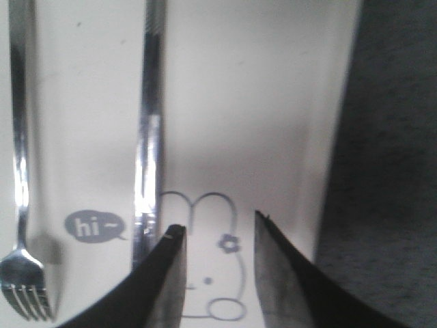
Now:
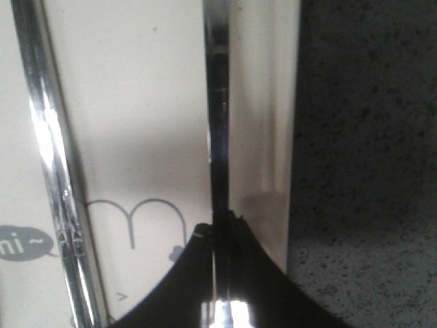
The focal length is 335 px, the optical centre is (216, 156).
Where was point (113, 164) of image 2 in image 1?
[188, 162]
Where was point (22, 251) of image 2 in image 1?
[97, 234]
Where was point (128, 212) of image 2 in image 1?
[192, 202]
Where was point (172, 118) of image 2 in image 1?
[239, 129]
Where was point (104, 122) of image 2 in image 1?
[187, 129]
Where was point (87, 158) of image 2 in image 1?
[168, 157]
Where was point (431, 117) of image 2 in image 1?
[431, 140]
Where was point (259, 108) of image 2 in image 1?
[305, 125]
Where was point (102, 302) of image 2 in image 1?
hidden
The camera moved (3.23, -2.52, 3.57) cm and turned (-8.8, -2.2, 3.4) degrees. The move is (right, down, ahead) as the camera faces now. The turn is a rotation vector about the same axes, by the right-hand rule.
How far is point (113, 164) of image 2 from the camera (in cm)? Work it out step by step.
Match in image 1: (188, 162)
Lens distortion: small
With the camera's turn undone = (188, 162) rotated by (8.8, 2.2, -3.4) degrees = (200, 112)
Parallax in x = 200 - 113 = 87 px
Pixels from centre = 200 - 216 = -16 px
Depth = (focal length × move right - pixels from centre × move ahead) / parallax = (335 × 3.23 - (-16) × 3.57) / 87 = (1082.05 - (-57.12)) / 87 = 1139.17 / 87 = 13.1 cm
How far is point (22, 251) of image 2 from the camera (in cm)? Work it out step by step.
Match in image 1: (97, 234)
Lens distortion: small
With the camera's turn undone = (97, 234) rotated by (8.8, 2.2, -3.4) degrees = (117, 187)
Parallax in x = 117 - 22 = 95 px
Pixels from centre = 117 - 216 = -99 px
Depth = (focal length × move right - pixels from centre × move ahead) / parallax = (335 × 3.23 - (-99) × 3.57) / 95 = (1082.05 - (-353.43)) / 95 = 1435.48 / 95 = 15.1 cm
